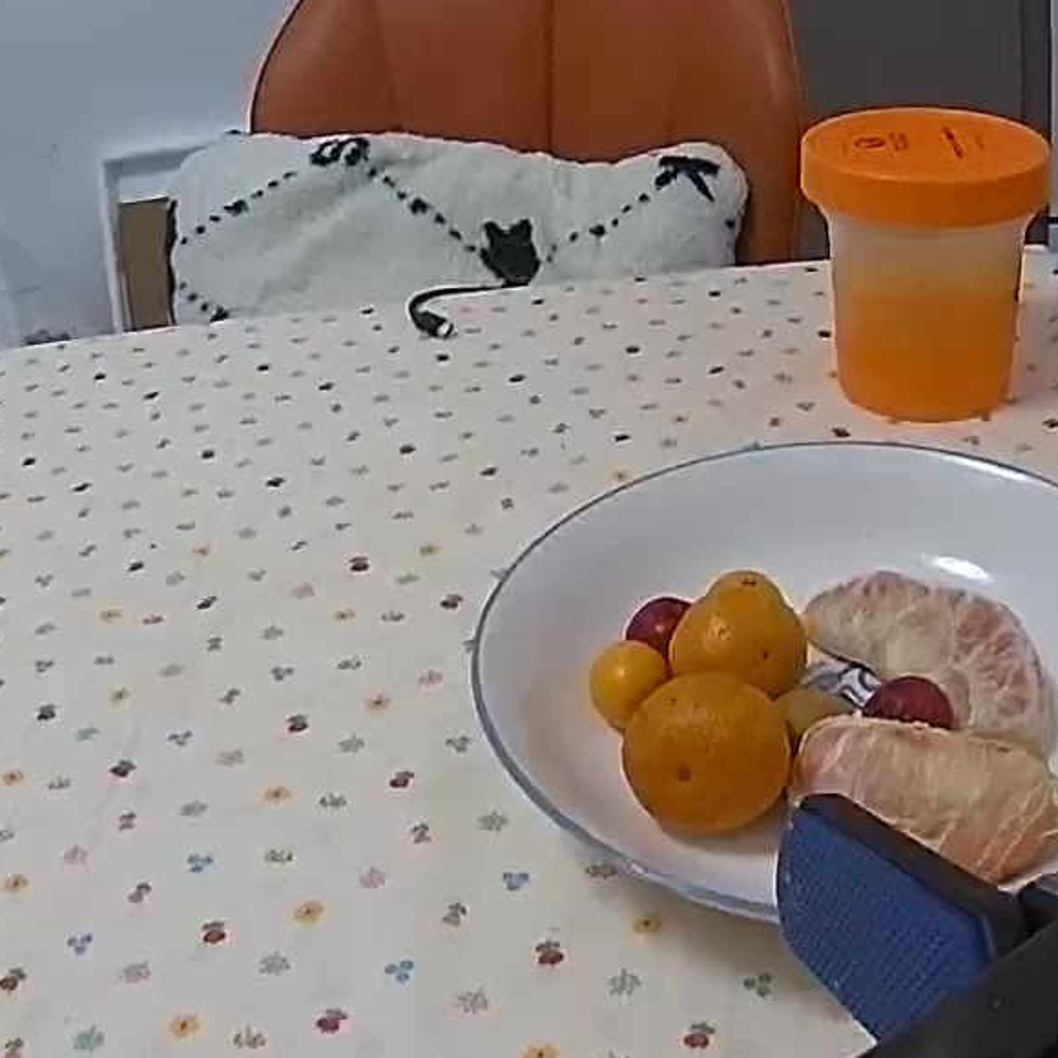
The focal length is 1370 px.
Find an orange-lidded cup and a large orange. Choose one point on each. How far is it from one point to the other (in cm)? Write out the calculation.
Orange-lidded cup: pixel (931, 203), depth ≈ 46.3 cm
Large orange: pixel (708, 754), depth ≈ 32.4 cm
Offset across the image ≈ 21.1 cm
Depth offset = 46.3 − 32.4 = 13.9 cm
Distance = √(offset across the image² + depth offset²) = √(21.1² + 13.9²) = 25.3 cm
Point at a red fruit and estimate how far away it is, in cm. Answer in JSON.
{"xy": [911, 697], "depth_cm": 33.7}
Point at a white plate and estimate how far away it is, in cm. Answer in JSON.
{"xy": [809, 515], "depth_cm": 42.9}
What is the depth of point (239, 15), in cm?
183.5
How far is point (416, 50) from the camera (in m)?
1.114
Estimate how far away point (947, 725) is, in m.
0.333
